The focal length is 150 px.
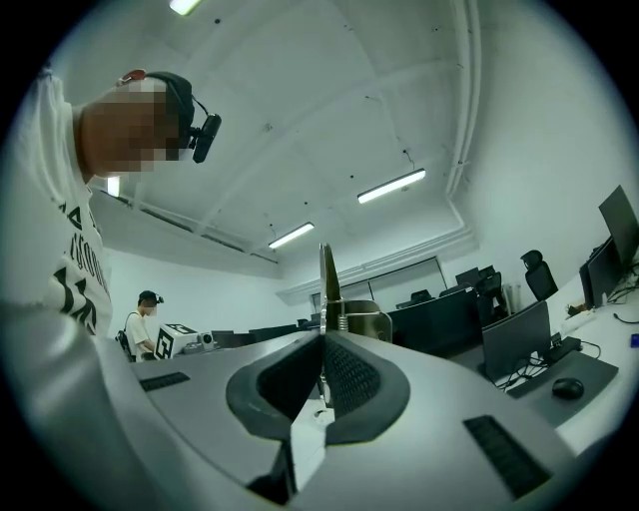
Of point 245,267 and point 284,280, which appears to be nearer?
point 245,267

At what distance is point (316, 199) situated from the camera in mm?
3023

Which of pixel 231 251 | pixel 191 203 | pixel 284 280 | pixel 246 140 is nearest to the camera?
pixel 246 140

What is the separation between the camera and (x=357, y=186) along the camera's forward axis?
2.80 meters

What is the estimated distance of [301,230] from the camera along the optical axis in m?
2.89

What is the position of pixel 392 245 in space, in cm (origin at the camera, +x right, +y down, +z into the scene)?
(168.7, -23.2, 335.9)

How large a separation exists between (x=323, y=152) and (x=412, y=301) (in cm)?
287.2

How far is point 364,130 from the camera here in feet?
5.88

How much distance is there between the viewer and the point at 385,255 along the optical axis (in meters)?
3.00

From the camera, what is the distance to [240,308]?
319.5cm

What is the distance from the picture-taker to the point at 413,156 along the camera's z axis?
88.14 inches

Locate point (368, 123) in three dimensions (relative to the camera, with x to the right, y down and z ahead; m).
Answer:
(0.676, -1.874, 1.691)

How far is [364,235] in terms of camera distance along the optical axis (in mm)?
3713

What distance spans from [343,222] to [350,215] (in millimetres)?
303

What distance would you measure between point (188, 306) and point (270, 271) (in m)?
2.54

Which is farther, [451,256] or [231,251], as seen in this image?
[231,251]

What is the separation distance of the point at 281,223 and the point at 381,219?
2476mm
